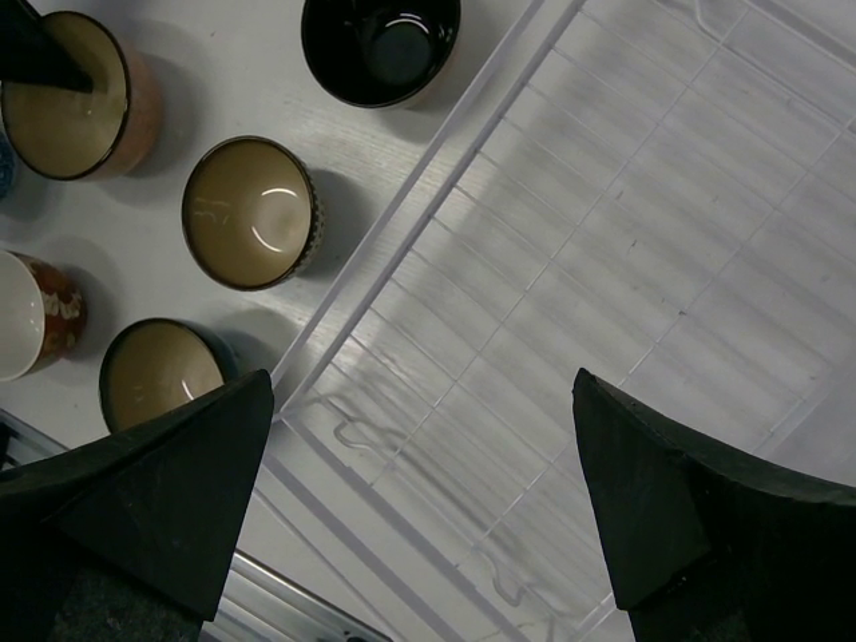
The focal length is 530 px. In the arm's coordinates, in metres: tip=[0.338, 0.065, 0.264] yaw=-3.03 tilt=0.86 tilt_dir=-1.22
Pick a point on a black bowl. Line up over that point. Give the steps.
Black bowl: pixel (376, 52)
Where the gripper would land: (527, 325)
Offset right in the image ≈ -0.111 m
Offset up in the image ≈ 0.206 m
Image right, in the arm's axes = (cos(yaw), sin(yaw)) = (cos(-3.03), sin(-3.03)) = (-0.994, -0.111)
Image up, in the arm's axes = (-sin(yaw), cos(yaw)) = (0.111, -0.994)
Move = offset right * image right + offset up * image up = -0.111 * (-0.994, -0.111) + 0.206 * (0.111, -0.994) = (0.133, -0.192) m
Goal = tip + move = (0.338, 0.065) + (0.133, -0.192) = (0.471, -0.127) m
Distance to move = sqrt(0.133^2 + (-0.192)^2) = 0.234 m
Lined up before the move (within 0.02 m)? 0.234 >= 0.02, so no
